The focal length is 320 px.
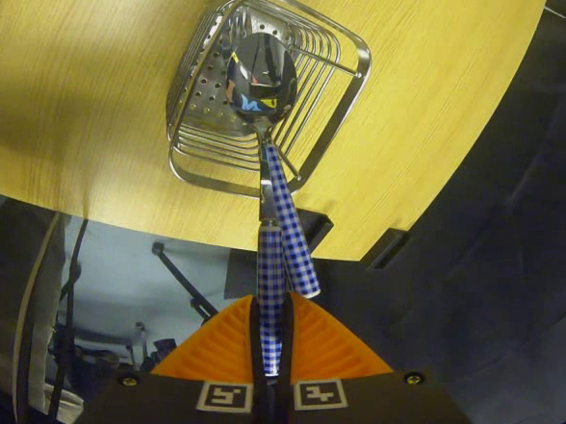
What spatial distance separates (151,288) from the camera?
133.6cm

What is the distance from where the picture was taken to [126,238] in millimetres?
1122

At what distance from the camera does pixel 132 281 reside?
1.27 metres

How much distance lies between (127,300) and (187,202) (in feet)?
4.43

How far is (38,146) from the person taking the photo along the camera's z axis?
7.37 inches

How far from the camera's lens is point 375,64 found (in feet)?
0.79

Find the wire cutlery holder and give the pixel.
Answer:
[339,104]

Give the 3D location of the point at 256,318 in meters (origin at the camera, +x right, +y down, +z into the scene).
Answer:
(-0.010, 0.050, 0.122)

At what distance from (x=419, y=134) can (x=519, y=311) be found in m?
0.53

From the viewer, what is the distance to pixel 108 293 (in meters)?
1.28

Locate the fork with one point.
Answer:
[293, 229]

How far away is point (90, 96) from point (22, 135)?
0.07m

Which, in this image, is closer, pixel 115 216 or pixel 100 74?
pixel 100 74

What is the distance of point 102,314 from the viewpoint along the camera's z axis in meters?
1.35

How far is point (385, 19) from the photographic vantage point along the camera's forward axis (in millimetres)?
211

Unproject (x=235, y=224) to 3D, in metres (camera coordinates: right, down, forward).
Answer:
(-0.048, 0.015, 0.320)

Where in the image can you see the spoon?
(264, 75)

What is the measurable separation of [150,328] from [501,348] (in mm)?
1612

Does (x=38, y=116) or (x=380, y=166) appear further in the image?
(x=380, y=166)
